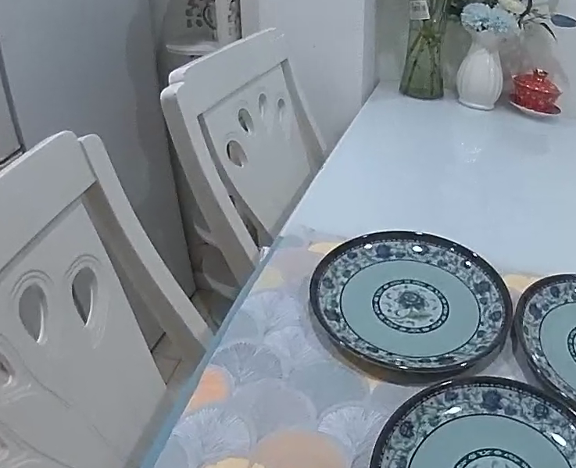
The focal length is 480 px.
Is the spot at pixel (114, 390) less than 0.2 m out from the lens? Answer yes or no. No.
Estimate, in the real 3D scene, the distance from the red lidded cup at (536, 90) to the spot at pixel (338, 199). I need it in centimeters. 56.6
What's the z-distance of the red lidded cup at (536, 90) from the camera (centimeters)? 85.1
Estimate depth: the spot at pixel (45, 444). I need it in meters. 0.339
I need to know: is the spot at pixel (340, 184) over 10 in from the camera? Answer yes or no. Yes.
